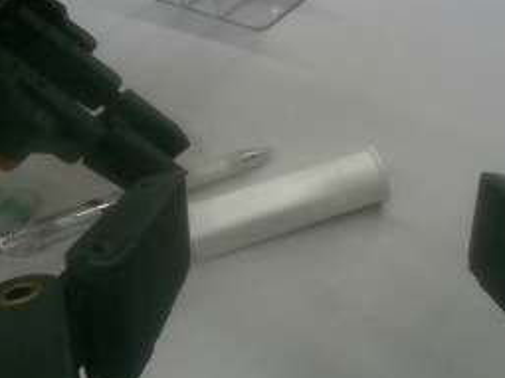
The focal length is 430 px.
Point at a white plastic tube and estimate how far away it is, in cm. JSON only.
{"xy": [274, 206], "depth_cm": 18.4}
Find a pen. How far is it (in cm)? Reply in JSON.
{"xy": [64, 224], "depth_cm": 21.6}
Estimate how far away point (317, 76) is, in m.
0.274
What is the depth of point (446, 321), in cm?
16.4
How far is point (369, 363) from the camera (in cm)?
15.8
